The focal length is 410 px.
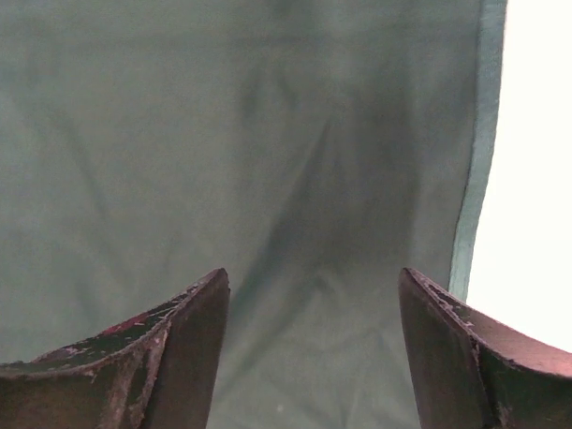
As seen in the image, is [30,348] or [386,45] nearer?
[386,45]

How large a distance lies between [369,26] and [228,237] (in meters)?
0.10

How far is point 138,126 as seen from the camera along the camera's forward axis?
0.543 feet

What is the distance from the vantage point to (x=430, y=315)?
0.11 m

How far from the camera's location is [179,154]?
16.7 cm

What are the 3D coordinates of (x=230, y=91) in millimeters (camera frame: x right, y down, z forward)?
(-20, -46, 155)

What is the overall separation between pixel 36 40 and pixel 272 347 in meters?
0.16

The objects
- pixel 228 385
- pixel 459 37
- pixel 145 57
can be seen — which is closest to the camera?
pixel 459 37

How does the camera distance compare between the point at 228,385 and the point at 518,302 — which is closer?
the point at 518,302

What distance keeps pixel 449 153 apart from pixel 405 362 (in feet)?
0.33

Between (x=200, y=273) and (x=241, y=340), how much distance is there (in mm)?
39

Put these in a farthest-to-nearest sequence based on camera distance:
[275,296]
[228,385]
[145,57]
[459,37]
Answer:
[228,385] > [275,296] > [145,57] > [459,37]

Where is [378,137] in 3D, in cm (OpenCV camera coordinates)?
(3.5, -2.9, 15.1)

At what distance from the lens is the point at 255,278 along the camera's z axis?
0.595 ft

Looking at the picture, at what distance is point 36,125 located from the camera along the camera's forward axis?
0.17 m

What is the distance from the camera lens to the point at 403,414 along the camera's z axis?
0.20 m

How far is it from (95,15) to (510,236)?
0.587 ft

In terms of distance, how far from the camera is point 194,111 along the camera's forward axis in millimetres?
160

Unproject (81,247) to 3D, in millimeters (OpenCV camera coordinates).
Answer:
(-91, 15, 190)

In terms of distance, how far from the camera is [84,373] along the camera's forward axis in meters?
0.06

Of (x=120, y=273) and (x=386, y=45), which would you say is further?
(x=120, y=273)

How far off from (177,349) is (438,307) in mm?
65

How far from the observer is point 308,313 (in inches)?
7.22
